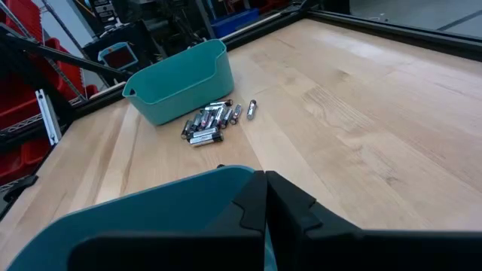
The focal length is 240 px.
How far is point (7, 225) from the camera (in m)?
0.375
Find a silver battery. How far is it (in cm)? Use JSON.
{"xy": [251, 109], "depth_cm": 38.5}
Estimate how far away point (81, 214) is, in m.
0.151
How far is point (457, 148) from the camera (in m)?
0.219
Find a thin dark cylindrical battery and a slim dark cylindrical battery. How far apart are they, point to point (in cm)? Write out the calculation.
Thin dark cylindrical battery: at (215, 138), depth: about 35.5 cm
Slim dark cylindrical battery: at (190, 121), depth: about 42.2 cm
Gap in the image plane: about 5.8 cm
Depth gap = 42.2 - 35.5 = 6.7 cm
Distance = sqrt(gap in the image plane^2 + depth gap^2) = sqrt(5.8^2 + 6.7^2) = 8.9 cm
